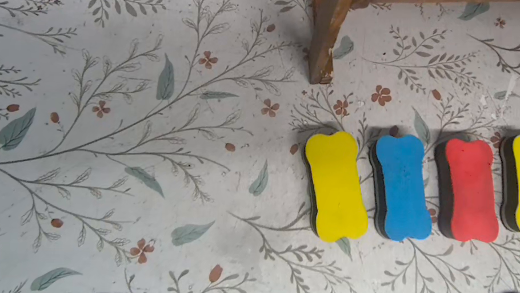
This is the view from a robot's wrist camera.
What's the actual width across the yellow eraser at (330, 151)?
Approximately 3.4 cm.
